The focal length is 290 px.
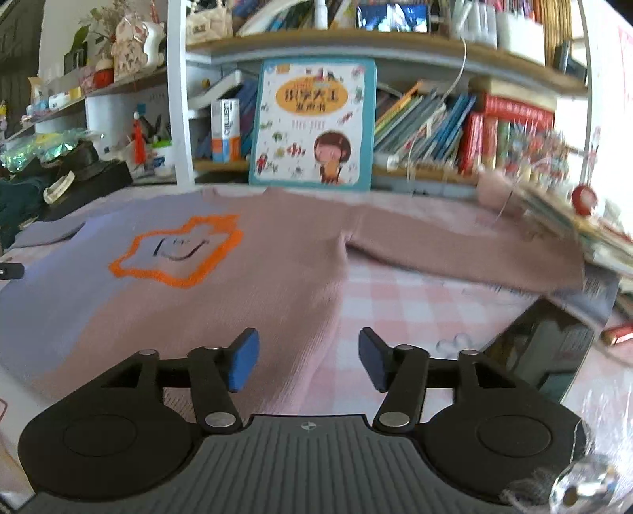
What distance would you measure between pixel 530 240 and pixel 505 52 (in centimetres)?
37.6

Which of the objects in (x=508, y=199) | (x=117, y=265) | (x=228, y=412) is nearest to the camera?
(x=228, y=412)

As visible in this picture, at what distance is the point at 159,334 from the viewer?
194 millimetres

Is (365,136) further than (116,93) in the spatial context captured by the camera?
No

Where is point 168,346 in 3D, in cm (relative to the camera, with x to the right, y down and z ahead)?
(-9.7, 5.7, 18.4)

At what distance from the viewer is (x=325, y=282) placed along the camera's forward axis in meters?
0.258

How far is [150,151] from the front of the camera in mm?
676

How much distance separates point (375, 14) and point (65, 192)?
799 mm

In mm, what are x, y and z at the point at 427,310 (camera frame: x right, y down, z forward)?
(103, 40, 235)

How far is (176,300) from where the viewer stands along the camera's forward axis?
233 millimetres

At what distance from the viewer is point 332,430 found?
53 mm

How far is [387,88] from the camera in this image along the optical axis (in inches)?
20.67

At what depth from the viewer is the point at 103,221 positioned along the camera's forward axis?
392 mm

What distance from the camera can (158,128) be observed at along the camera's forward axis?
0.766 metres

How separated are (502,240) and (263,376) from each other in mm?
372

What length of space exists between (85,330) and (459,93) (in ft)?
2.594

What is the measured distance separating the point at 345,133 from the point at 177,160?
0.385 meters

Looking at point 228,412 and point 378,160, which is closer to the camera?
point 228,412

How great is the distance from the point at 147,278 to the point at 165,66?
24.41 inches

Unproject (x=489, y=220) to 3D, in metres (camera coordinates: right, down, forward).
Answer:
(0.313, -0.074, 0.432)

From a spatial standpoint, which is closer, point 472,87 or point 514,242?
point 514,242

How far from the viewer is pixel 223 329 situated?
0.205 metres

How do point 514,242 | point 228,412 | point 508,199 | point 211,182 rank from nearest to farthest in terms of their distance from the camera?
point 228,412, point 514,242, point 508,199, point 211,182
